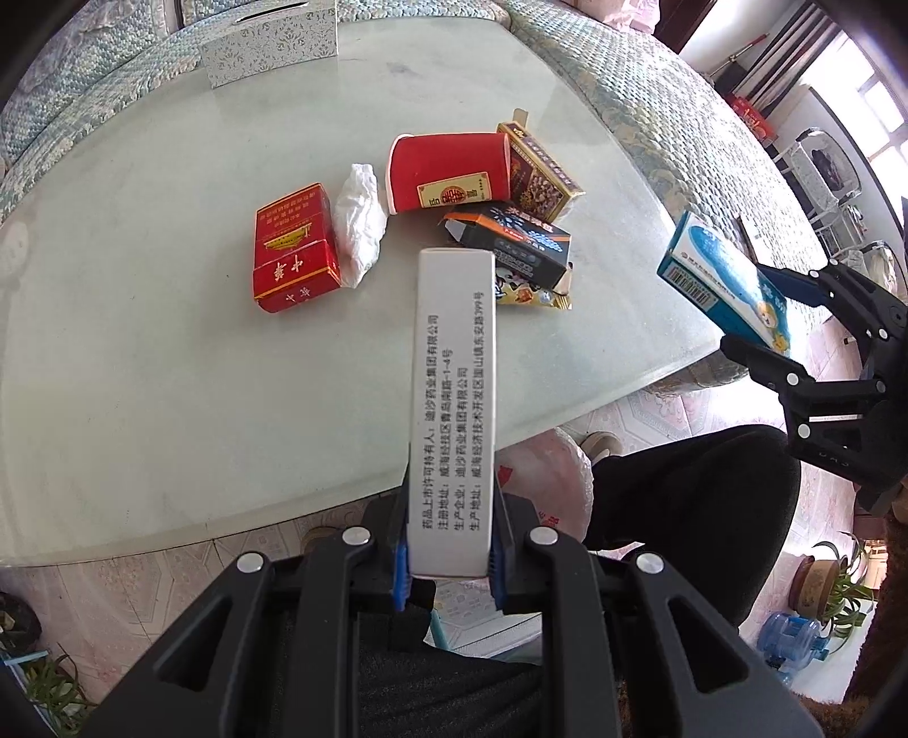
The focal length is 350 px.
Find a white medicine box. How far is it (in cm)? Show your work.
Location: (454, 391)
Endpoints: (411, 411), (495, 414)
Apparent size = √((495 - 411)² + (414 - 411)²) = 84 px
True size ≈ 1.9 cm
Depth = focal length × true size / apparent size = 350 × 1.9 / 84 = 7.9 cm
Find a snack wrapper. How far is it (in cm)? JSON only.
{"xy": [527, 296], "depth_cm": 23.6}
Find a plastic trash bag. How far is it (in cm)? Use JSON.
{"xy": [544, 477], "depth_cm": 56.3}
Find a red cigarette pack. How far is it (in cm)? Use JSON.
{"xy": [295, 246], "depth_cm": 19.8}
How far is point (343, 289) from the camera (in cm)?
23.5
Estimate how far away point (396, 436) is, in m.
0.223
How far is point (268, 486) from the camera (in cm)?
20.3
